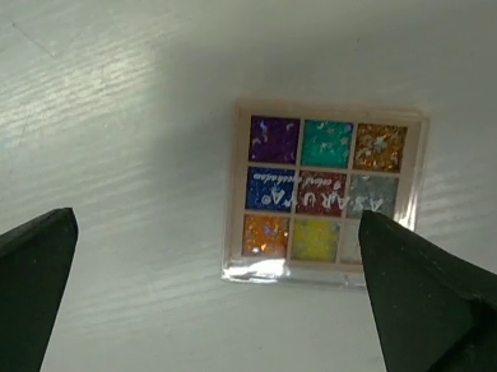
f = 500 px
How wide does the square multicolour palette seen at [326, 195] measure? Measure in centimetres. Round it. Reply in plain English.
The estimated width of the square multicolour palette seen at [326, 195] is 7 cm.

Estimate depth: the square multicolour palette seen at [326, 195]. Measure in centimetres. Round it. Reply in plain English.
From the viewpoint of this photo, the square multicolour palette seen at [326, 195] is 19 cm away.

